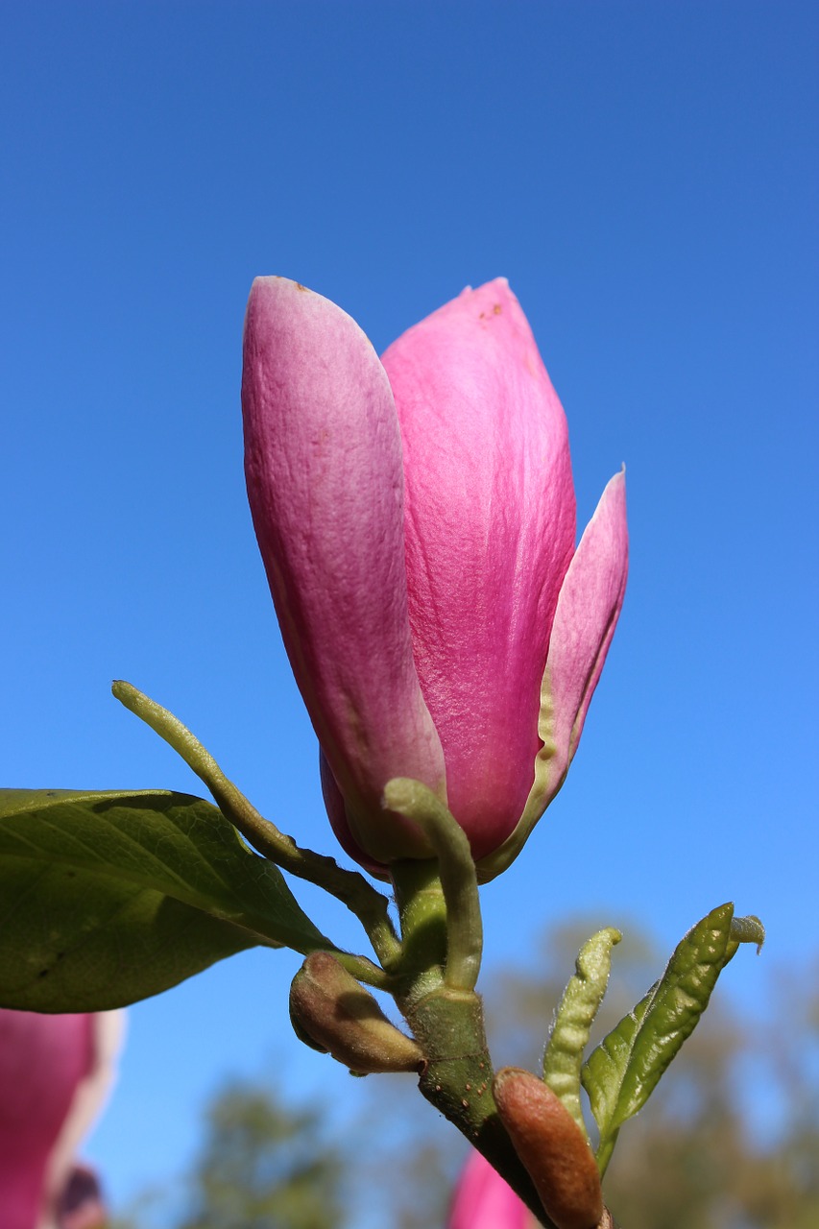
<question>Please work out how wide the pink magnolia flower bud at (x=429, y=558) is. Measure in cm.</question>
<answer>4 centimeters</answer>
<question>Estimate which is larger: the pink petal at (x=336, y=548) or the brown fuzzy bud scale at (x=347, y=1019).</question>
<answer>The pink petal</answer>
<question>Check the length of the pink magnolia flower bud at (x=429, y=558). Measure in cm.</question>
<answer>7 centimeters</answer>
